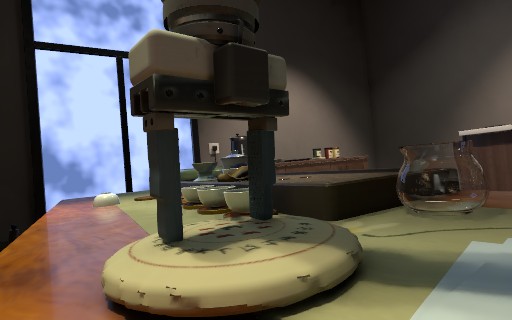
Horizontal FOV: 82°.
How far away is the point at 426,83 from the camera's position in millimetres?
2809

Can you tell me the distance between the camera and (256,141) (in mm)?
243

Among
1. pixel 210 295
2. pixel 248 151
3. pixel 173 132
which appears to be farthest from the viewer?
pixel 248 151

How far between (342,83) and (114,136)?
230.6 cm

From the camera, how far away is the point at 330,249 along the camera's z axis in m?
0.17

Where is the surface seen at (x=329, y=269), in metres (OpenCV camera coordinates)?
(0.038, 0.057, 0.153)

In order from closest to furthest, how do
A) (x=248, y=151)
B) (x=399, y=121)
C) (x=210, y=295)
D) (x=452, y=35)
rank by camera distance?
(x=210, y=295), (x=248, y=151), (x=452, y=35), (x=399, y=121)

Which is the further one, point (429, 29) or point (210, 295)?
point (429, 29)

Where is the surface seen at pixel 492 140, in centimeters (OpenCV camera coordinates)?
(152.3, -12.6, 190.1)

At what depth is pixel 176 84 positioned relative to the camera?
0.586ft

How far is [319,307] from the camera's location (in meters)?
0.14

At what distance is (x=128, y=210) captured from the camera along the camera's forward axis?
0.62 m

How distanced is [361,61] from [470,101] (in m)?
1.21

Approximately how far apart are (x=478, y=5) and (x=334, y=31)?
1.23 meters

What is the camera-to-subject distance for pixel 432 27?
273.0 centimetres

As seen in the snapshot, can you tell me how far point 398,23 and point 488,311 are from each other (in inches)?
138.11

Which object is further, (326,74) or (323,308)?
(326,74)

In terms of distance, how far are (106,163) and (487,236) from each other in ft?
6.90

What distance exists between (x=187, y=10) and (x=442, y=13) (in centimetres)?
323.6

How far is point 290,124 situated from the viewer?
2.77 m

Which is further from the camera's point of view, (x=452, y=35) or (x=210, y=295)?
(x=452, y=35)

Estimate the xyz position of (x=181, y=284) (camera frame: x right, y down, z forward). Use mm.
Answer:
(-35, 59, 141)

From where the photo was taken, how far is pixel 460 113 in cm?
257.4
